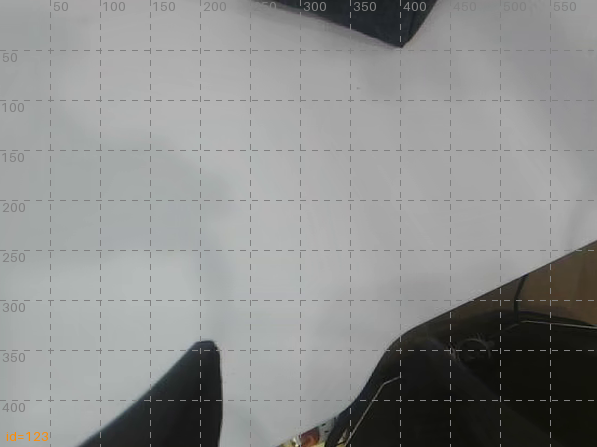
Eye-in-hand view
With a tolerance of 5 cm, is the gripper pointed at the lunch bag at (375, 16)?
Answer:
no
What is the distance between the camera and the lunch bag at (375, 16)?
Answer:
33.4 cm
